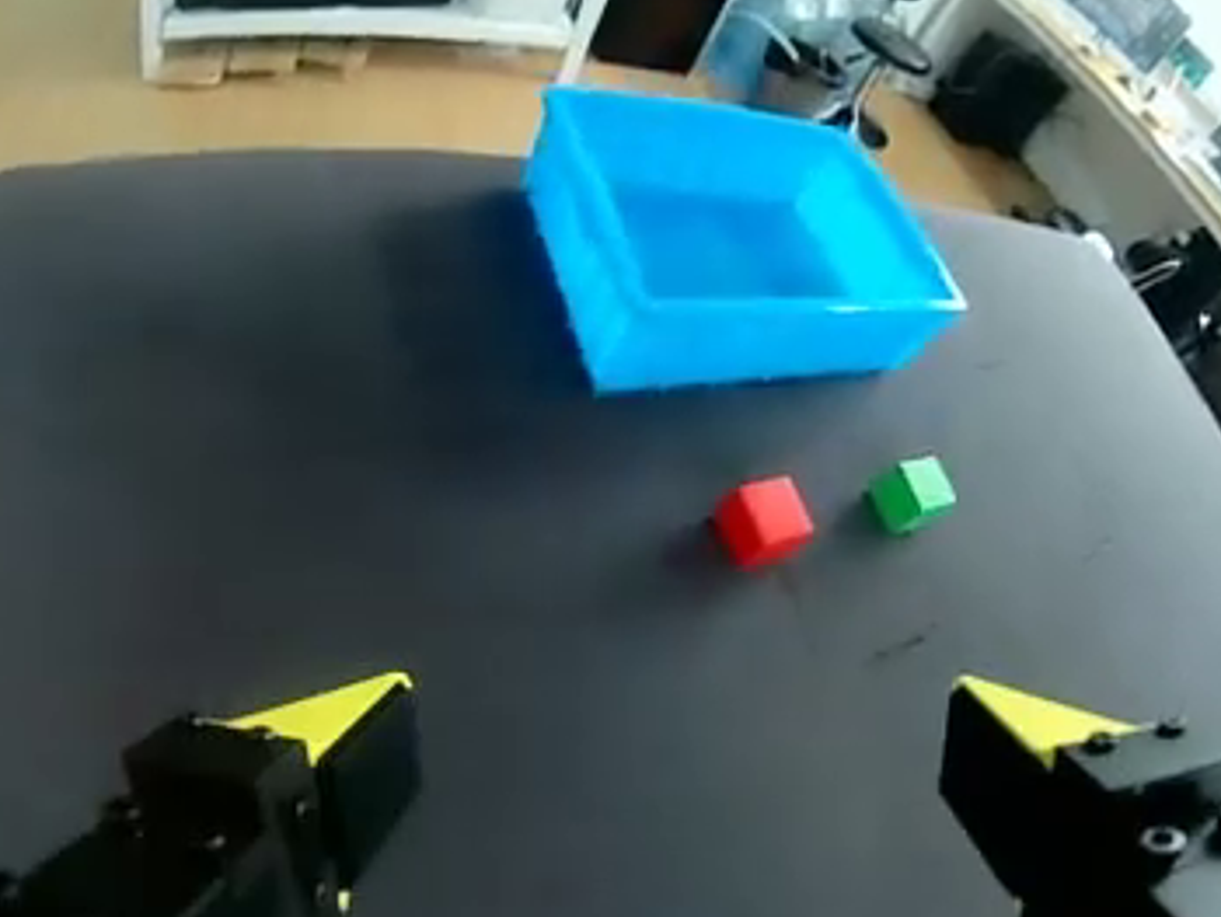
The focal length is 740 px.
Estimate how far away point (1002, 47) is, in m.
2.429
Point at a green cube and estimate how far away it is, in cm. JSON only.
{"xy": [912, 489], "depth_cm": 37.2}
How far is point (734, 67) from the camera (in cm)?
206.8
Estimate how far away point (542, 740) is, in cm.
25.7
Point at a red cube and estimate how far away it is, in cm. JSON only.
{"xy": [758, 517], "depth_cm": 32.0}
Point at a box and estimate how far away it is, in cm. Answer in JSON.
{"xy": [730, 319], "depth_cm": 33.8}
